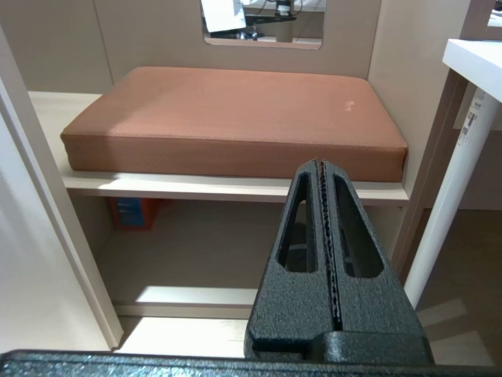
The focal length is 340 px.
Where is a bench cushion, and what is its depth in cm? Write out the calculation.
Pixel: (235, 118)
Endpoints: (77, 117), (397, 129)
Size in the image = sqrt((397 - 77)**2 + (129 - 117)**2) = 320 px
Actual size ~ 67.5 cm
Distance = focal length * actual size / size in the image = 340 * 67.5 / 320 = 71.7 cm
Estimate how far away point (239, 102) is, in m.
0.792
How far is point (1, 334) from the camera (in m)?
0.751
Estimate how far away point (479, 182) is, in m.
1.275
